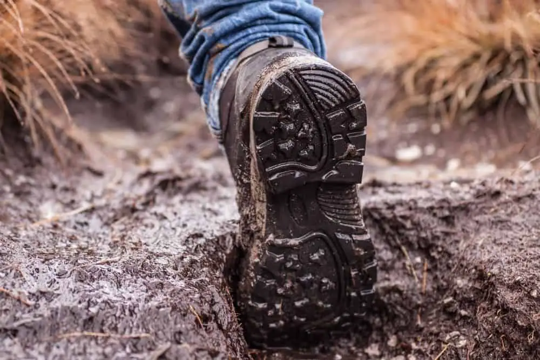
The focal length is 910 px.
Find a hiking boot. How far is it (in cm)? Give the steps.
Position in the image: (297, 194)
Edge pixels: (284, 39), (308, 339)
Size in pixels = √((308 - 284)² + (339 - 39)²) = 301 px
True size ≈ 24.0 cm
Distance from the camera = focal length · true size / size in pixels = 910 · 24.0 / 301 = 72.6 cm
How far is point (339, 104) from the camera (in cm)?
68.6
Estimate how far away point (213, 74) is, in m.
0.79
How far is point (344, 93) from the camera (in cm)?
68.3
